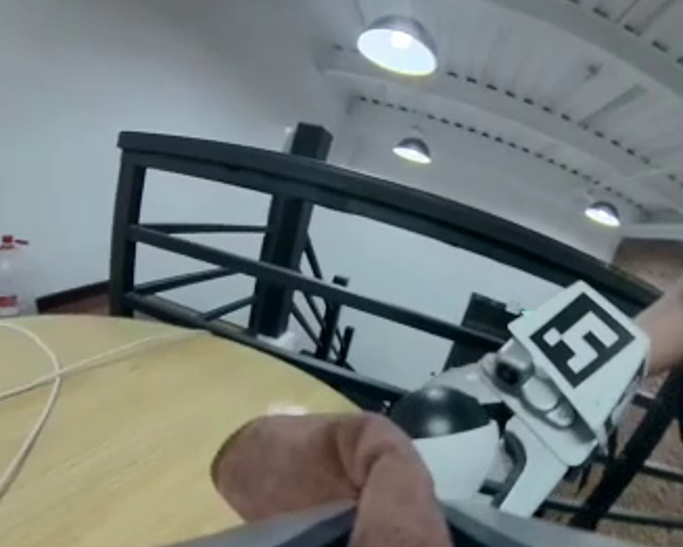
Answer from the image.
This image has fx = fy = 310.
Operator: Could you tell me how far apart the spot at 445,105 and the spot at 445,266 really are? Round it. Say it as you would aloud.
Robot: two hundred centimetres
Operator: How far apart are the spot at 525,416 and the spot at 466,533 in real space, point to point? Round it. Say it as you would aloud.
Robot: thirteen centimetres
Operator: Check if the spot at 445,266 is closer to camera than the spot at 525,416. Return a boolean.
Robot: false
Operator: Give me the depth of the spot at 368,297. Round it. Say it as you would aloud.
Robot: fifty-six centimetres
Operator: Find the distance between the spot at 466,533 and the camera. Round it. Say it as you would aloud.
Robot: six centimetres
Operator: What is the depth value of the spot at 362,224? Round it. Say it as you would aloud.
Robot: three hundred ninety-three centimetres
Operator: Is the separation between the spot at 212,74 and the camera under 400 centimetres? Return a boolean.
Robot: true
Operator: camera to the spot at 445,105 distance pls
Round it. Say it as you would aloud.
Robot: three hundred sixty-seven centimetres
